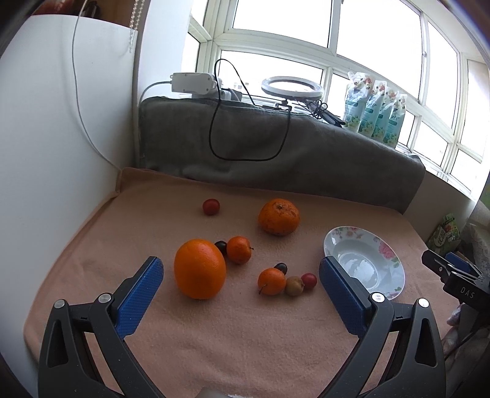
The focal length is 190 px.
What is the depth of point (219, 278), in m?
0.206
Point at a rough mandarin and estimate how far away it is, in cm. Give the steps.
Location: (279, 217)
Edges: (260, 210), (299, 223)
Size in the image = √((299 - 260)² + (223 - 210)²) = 41 px
Physical size ≈ 7.2 cm
Depth = focal length × physical size / size in the image = 190 × 7.2 / 41 = 33.4 cm
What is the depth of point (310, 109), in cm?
48.8
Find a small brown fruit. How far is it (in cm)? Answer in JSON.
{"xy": [294, 285], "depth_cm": 22.4}
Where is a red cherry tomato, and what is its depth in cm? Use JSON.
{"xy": [210, 207], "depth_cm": 35.1}
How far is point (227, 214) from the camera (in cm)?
36.8
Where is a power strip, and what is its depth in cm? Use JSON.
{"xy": [191, 83], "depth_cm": 34.8}
